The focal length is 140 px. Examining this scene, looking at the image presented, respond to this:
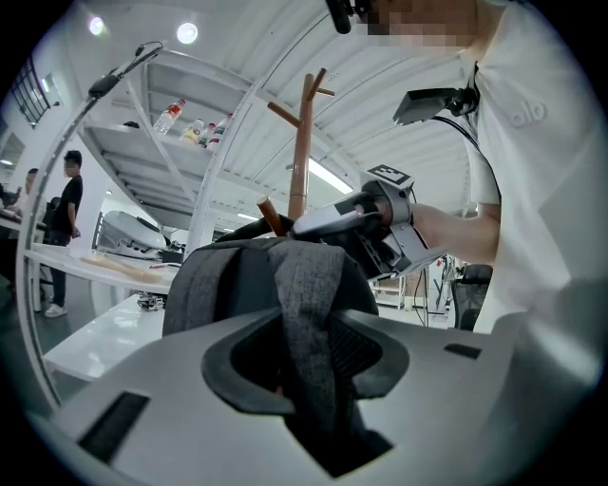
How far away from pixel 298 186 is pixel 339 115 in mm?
1875

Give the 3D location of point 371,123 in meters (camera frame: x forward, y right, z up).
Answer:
(1.406, 0.849, 1.493)

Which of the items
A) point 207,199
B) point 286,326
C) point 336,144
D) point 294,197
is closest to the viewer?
point 286,326

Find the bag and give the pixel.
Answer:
(219,286)

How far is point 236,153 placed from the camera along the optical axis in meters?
2.10

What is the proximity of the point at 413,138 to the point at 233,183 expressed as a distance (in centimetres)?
341.3

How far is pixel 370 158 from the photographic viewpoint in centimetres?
202.7

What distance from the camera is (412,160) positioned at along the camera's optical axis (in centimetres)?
183.4

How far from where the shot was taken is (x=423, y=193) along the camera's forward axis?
259.5cm

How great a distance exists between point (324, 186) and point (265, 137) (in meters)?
1.57

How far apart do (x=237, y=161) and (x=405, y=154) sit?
9.406 feet

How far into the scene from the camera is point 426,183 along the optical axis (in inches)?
89.24

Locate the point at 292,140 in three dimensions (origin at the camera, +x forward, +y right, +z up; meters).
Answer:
(1.850, -0.181, 1.489)

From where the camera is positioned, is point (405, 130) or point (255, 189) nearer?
point (405, 130)

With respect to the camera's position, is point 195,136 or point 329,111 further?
point 329,111

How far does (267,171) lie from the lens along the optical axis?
102.22 inches

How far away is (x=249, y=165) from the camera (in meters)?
2.43

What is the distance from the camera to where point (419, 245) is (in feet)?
0.46
